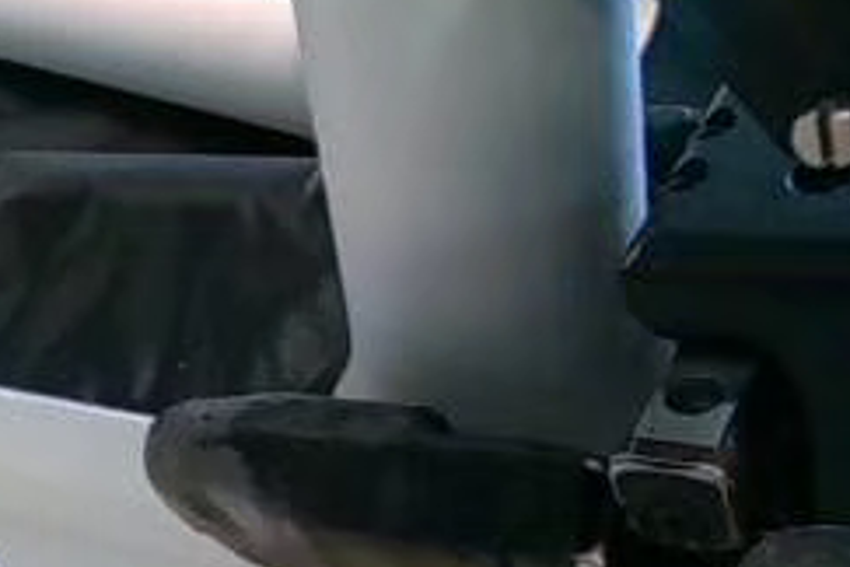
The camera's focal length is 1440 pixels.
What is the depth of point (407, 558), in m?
0.149
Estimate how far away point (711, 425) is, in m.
0.124
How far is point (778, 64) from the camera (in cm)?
10.9
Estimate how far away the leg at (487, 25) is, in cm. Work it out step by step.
True span ≈ 3.2 cm
Opposite edges: (297, 35), (633, 19)
Apparent span = √((633 - 297)² + (35 - 19)²) = 336 px
Distance from the camera = focal length · true span / apparent span = 1440 · 3.2 / 336 = 13.7 cm
